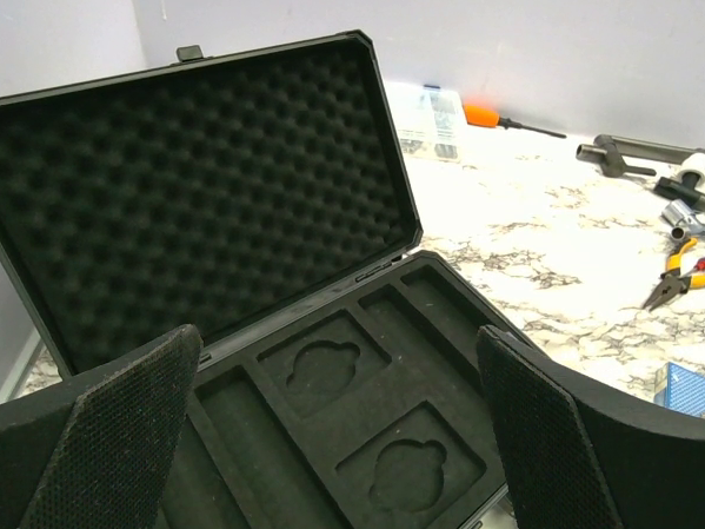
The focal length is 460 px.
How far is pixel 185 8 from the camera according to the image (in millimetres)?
649

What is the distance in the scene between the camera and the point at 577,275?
54.9cm

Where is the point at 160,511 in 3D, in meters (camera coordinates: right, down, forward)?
(-0.121, 0.156, 0.286)

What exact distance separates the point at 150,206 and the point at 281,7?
434 mm

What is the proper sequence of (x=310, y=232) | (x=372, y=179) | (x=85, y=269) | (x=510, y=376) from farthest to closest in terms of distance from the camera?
(x=372, y=179)
(x=310, y=232)
(x=85, y=269)
(x=510, y=376)

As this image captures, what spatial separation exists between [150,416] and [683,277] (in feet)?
2.067

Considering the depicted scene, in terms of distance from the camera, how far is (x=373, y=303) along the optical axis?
1.414 feet

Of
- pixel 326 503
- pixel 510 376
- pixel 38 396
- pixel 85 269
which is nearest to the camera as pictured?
pixel 38 396

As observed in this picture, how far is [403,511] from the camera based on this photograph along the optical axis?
1.020 ft

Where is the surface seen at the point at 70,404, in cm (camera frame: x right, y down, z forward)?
(-5.2, 2.6, 8.4)

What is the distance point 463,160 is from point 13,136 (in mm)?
543

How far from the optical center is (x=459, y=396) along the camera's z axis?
0.371 metres

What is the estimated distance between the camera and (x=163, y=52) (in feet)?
2.277

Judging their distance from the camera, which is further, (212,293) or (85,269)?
(212,293)

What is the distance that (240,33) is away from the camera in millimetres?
674

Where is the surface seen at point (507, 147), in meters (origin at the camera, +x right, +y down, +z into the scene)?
(0.243, -0.182, 0.720)

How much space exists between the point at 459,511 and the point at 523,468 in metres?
0.231

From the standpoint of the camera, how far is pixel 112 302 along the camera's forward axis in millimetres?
342

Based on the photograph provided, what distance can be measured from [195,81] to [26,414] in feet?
1.079

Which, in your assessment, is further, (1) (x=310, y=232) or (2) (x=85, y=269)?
(1) (x=310, y=232)

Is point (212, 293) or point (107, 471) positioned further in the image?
point (212, 293)

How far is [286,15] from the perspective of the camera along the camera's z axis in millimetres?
656

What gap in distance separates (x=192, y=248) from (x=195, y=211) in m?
0.029
